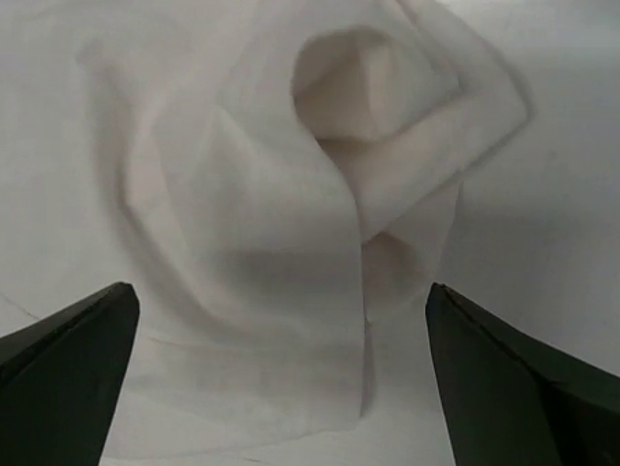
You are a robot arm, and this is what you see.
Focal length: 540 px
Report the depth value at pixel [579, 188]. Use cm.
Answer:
The depth is 18.6 cm.
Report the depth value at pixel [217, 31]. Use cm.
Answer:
The depth is 19.9 cm.
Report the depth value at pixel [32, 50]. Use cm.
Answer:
The depth is 22.1 cm.
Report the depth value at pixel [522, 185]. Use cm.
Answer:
The depth is 19.0 cm.
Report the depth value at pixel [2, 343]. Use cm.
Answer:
The depth is 9.6 cm.
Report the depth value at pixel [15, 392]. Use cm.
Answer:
The depth is 8.6 cm.
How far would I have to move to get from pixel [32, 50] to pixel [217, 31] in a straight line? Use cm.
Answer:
approx 8.4 cm
